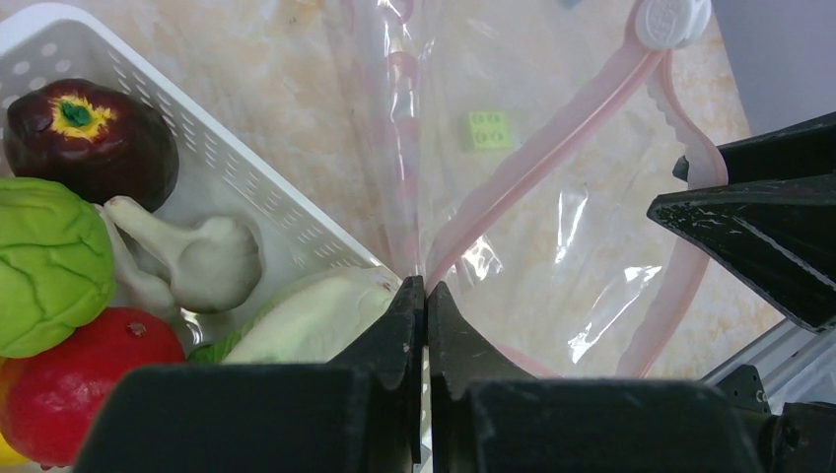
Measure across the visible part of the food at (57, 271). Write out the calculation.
Physical size ~ 6.6 cm
Opposite edges: (57, 183), (57, 343)
Size in the image = 343 - 183 = 160 px
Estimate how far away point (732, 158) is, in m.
0.197
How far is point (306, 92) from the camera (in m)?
0.326
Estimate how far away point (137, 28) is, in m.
0.283
